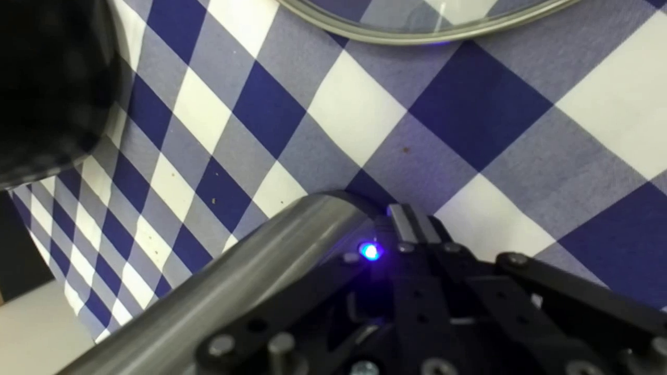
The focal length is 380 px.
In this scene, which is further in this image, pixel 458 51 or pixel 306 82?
pixel 306 82

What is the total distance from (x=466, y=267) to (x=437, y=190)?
81mm

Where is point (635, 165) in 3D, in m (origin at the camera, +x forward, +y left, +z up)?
(0.149, -0.117, 0.009)

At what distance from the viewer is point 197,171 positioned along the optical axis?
0.294m

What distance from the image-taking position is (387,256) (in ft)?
0.420

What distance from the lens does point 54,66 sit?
0.251 meters

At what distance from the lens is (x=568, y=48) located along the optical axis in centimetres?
14.7

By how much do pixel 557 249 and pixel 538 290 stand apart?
75mm

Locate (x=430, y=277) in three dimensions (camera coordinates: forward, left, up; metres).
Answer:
(0.106, -0.027, -0.025)

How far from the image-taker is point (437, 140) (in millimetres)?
187

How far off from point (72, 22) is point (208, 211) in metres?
0.156

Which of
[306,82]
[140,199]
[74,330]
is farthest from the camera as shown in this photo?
[74,330]

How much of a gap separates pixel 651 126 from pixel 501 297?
10.1 cm

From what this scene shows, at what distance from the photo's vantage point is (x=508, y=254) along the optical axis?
12.8cm

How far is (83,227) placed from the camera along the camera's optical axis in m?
0.441

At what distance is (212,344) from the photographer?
3.29 inches

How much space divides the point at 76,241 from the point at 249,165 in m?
0.339

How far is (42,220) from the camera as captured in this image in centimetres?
50.3

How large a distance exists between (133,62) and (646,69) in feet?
1.011

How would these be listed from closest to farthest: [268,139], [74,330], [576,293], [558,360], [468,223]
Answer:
[558,360] < [576,293] < [468,223] < [268,139] < [74,330]

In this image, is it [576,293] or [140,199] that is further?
[140,199]

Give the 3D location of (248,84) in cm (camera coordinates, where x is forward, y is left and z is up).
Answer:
(23.8, 5.3, 6.5)

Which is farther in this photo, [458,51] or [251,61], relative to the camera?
[251,61]
